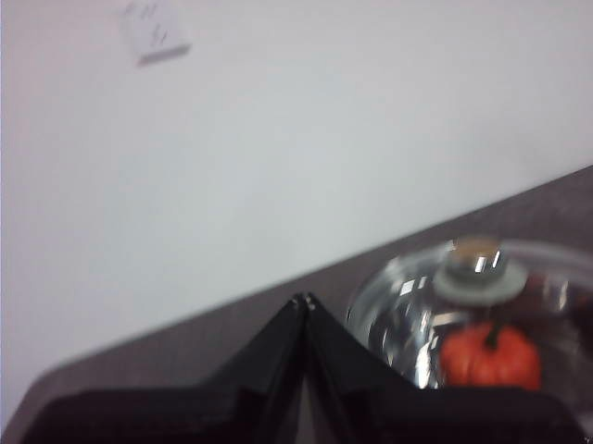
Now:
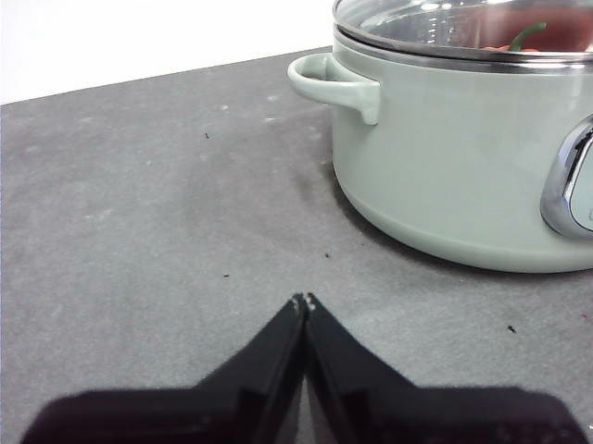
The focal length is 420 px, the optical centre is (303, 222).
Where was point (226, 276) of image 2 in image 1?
out of view
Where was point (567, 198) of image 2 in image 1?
out of view
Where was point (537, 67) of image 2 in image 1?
hidden
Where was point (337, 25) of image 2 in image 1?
hidden
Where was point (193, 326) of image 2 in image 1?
out of view
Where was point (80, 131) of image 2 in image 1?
hidden
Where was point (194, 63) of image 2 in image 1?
[220, 300]
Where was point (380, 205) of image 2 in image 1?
out of view
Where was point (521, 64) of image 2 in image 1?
hidden
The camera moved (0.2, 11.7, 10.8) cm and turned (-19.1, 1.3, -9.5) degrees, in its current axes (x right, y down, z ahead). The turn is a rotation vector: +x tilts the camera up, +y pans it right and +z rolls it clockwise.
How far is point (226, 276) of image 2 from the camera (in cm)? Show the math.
In image 1: out of view, so can't triangulate
Depth ≈ 29.7 cm
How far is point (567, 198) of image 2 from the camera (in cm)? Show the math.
In image 1: out of view, so can't triangulate
Depth ≈ 20.3 cm
